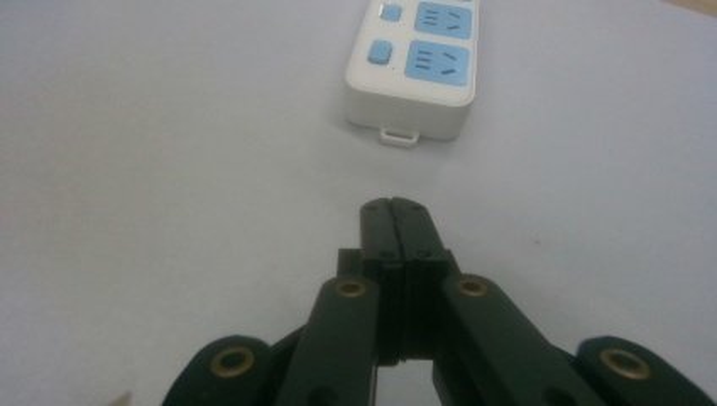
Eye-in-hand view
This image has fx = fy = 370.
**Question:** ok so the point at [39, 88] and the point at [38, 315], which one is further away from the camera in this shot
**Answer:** The point at [39, 88].

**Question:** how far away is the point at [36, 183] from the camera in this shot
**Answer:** 187 mm.

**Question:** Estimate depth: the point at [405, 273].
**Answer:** 80 mm.

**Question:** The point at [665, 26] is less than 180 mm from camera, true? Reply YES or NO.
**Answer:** NO.

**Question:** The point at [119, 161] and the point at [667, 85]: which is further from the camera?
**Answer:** The point at [667, 85].

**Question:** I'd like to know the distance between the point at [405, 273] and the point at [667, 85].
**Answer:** 284 mm.

